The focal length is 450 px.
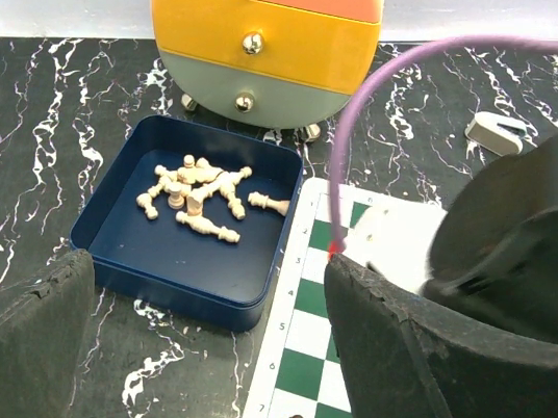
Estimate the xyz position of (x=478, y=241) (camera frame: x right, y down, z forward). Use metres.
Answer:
(0.065, 0.011, 0.159)

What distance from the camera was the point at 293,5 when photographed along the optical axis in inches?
16.26

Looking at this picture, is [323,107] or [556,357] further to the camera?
[323,107]

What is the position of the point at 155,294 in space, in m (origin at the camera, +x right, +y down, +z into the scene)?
(-0.111, 0.077, 0.392)

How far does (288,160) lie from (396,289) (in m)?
0.374

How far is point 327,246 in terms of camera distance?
475mm

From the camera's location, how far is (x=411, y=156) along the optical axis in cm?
57.1

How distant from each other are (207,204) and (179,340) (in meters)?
0.151

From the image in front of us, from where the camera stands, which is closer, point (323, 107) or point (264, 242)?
point (264, 242)

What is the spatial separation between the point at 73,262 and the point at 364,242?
166 mm

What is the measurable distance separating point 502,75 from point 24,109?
66.1 centimetres

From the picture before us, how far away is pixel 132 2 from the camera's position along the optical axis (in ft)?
2.033

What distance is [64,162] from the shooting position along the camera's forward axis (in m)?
0.491

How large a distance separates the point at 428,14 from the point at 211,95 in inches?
15.41

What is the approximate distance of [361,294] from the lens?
4.59 inches

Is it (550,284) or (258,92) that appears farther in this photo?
(258,92)

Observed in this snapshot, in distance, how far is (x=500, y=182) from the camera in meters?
0.166

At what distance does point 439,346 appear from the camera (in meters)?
0.079

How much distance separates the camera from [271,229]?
47.5 cm

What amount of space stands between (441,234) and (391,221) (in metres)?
0.071

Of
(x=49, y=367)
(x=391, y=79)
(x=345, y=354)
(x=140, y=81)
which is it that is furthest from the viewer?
(x=391, y=79)

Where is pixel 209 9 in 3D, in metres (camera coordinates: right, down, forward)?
(-0.068, -0.194, 0.431)

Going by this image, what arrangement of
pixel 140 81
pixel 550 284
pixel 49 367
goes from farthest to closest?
pixel 140 81 > pixel 550 284 > pixel 49 367
